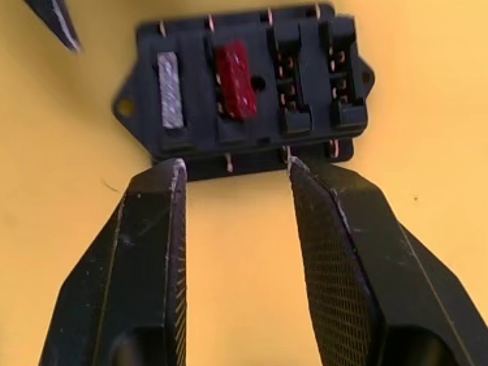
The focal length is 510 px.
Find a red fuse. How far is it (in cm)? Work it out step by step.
Pixel: (233, 60)
Edges: (228, 44), (242, 118)
Span in the image = √((242 - 228)² + (118 - 44)²) = 75 px
Actual span ≈ 2.2 cm
Depth = focal length × actual span / span in the image = 510 × 2.2 / 75 = 15.0 cm
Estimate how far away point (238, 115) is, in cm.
15.2
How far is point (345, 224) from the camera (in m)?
0.071
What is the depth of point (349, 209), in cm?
7.3
